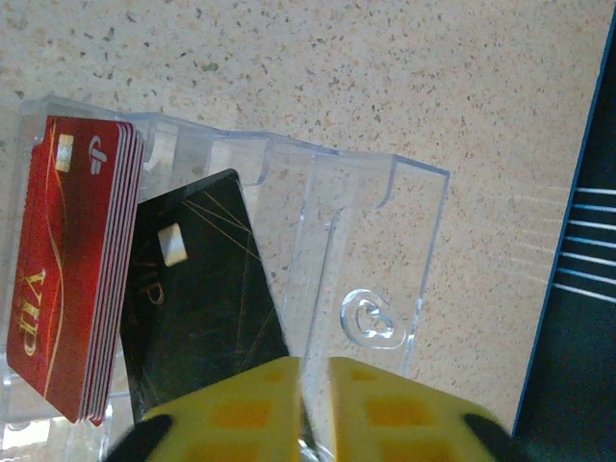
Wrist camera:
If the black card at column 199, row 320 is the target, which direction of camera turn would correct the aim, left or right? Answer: left
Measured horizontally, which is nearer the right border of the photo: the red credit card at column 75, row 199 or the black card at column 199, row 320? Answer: the black card
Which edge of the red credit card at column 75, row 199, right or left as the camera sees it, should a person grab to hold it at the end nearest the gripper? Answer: right
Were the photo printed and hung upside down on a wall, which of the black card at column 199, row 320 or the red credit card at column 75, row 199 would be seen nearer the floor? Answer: the red credit card
